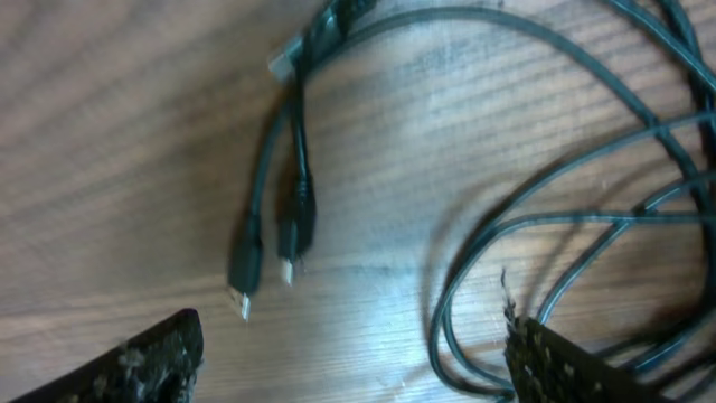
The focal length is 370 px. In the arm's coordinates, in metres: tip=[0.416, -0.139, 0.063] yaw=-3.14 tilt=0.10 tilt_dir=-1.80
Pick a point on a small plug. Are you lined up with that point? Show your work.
Small plug: at (247, 246)
Spot straight below the gripper: (353, 225)
Offset right in the image: about -0.046 m
Offset up in the image: about -0.008 m
Image right, in the arm's axes = (cos(yaw), sin(yaw)) = (cos(-3.14), sin(-3.14)) = (-1.000, -0.002)
Image up, in the arm's axes = (-sin(yaw), cos(yaw)) = (0.002, -1.000)
Move = offset right * image right + offset up * image up = -0.046 * (-1.000, -0.002) + (-0.008) * (0.002, -1.000) = (0.046, 0.008) m
New position = tip + move = (0.416, -0.139) + (0.046, 0.008) = (0.462, -0.131) m
Length of the move = sqrt(0.046^2 + 0.008^2) = 0.047 m
Lined up (within 0.02 m)? 0.047 >= 0.02, so no
